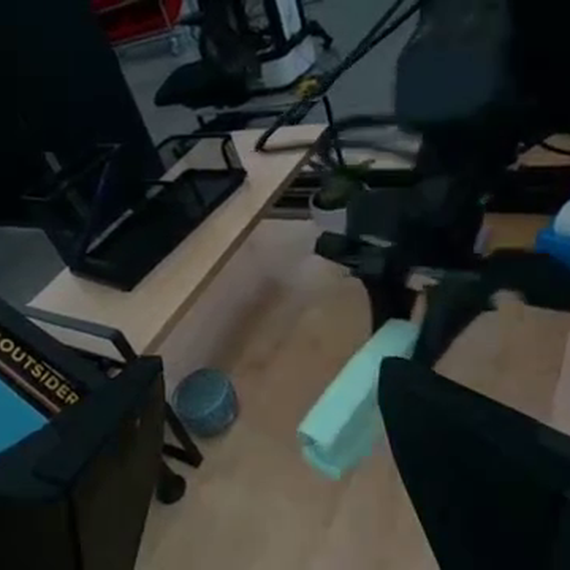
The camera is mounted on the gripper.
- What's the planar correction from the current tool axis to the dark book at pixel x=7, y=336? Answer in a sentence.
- Move the gripper 16.9 cm left and 10.4 cm down.
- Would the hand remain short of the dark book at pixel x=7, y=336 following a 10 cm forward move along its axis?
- yes
